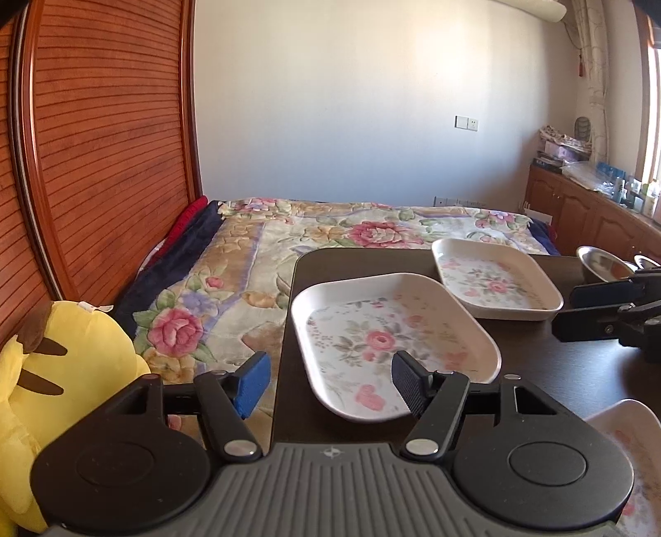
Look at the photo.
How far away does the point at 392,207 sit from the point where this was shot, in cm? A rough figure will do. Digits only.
126
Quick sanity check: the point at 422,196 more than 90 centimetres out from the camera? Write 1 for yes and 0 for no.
1
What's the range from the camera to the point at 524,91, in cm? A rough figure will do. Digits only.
148
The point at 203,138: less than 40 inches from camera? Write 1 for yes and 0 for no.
0
